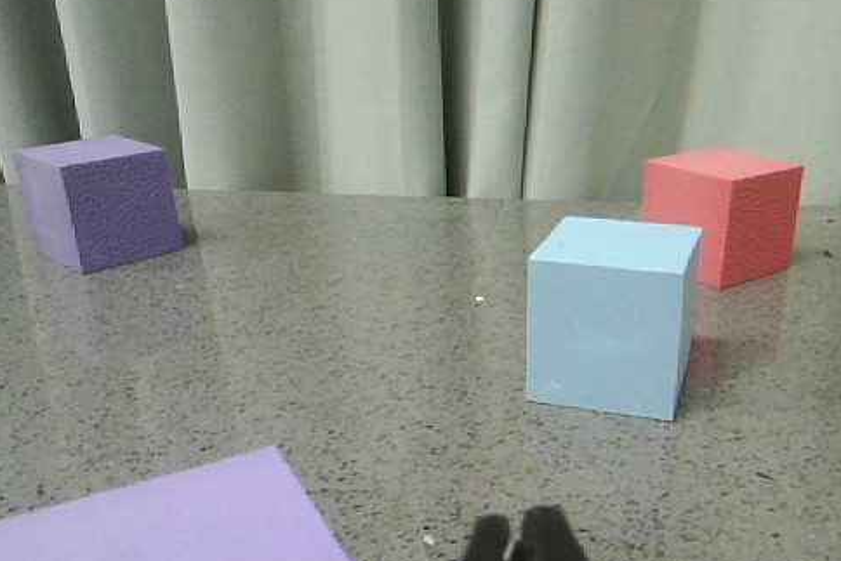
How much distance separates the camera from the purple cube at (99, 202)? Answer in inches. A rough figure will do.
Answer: 19 in.
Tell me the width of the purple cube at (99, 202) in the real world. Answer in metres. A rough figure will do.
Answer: 0.08 m.
